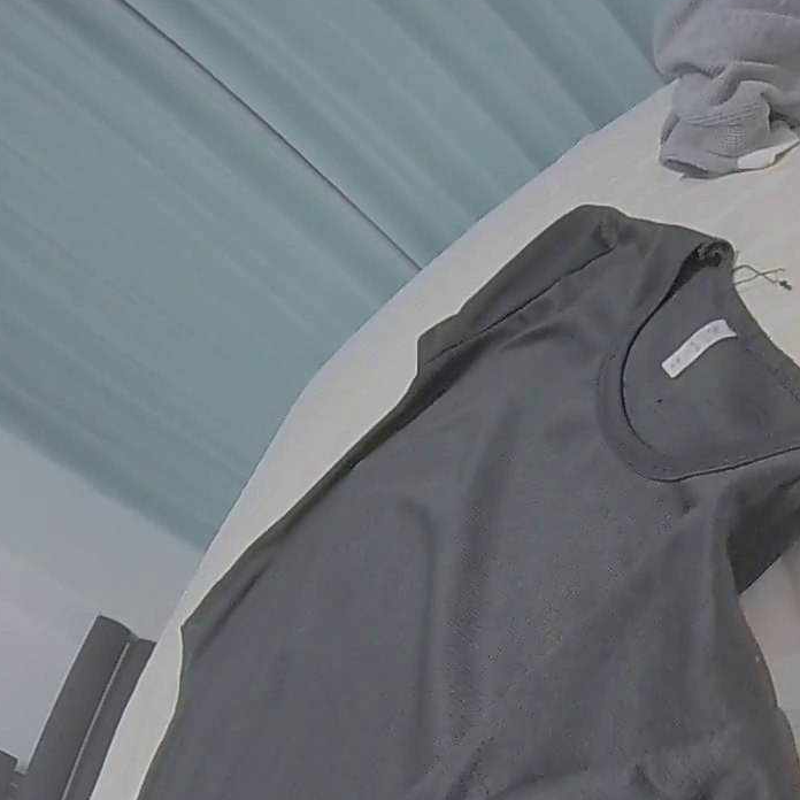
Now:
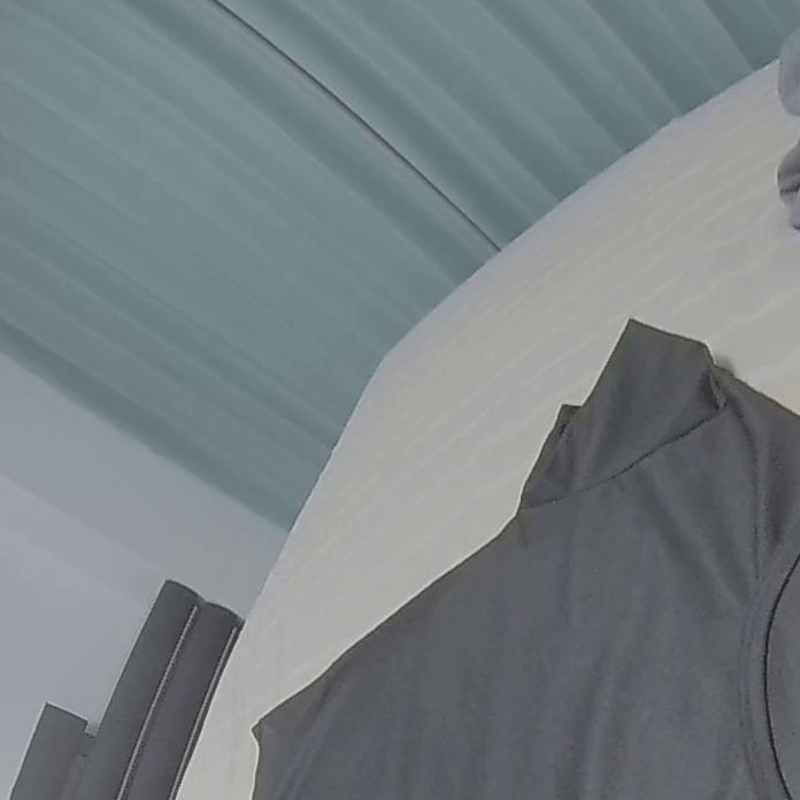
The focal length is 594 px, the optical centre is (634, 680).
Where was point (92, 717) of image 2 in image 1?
[22, 756]
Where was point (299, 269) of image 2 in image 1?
[229, 295]
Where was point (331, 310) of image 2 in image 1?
[261, 336]
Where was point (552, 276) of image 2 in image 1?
[461, 269]
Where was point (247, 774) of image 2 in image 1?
[146, 760]
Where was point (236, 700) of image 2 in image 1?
[145, 700]
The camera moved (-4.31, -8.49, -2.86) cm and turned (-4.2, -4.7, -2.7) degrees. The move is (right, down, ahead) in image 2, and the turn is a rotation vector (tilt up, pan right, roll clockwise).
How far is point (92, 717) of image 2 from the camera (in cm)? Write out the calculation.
Same point in image 1: (22, 756)
Lens distortion: too large to triangulate
Depth by eye: about 172.8 cm
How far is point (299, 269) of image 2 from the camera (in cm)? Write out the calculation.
Same point in image 1: (229, 295)
Lens distortion: too large to triangulate
Depth by eye: about 137.9 cm
